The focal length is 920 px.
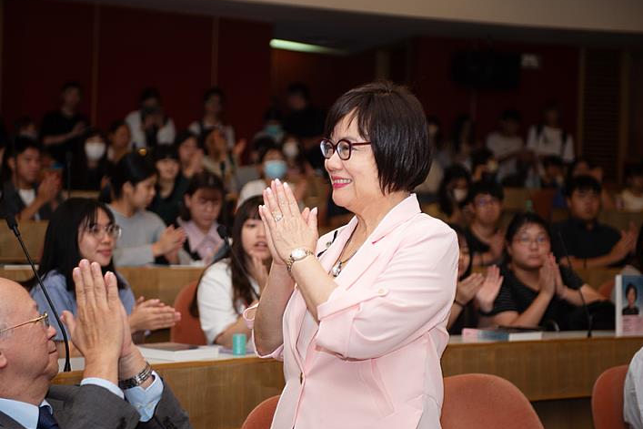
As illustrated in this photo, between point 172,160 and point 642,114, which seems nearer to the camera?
point 172,160

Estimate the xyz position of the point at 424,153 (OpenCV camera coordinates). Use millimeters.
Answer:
(204, -121, 1837)

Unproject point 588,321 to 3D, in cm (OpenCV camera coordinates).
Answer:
(97, 39, 338)

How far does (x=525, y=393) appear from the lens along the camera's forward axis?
315 centimetres

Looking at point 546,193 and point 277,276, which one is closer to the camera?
point 277,276

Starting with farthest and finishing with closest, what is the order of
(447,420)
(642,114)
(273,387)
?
(642,114)
(273,387)
(447,420)

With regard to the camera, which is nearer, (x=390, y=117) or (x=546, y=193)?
(x=390, y=117)

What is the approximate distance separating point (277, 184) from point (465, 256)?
2449 mm

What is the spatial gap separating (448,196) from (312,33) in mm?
4681

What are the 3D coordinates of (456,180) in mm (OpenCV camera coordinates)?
(960, -240, 6614)

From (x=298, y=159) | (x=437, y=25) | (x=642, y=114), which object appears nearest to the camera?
(x=298, y=159)

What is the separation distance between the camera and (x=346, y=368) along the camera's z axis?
5.71 feet

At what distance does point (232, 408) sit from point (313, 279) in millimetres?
1081

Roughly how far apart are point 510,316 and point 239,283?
117 centimetres

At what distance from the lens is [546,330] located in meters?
3.96

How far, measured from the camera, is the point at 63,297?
3068 mm

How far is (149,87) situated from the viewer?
9041 millimetres

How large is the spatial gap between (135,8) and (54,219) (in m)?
6.52

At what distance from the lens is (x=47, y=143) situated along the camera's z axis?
306 inches

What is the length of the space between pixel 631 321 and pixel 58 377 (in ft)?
7.19

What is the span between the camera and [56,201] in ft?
19.4

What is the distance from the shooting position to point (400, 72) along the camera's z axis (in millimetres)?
11169

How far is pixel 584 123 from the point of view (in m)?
11.1
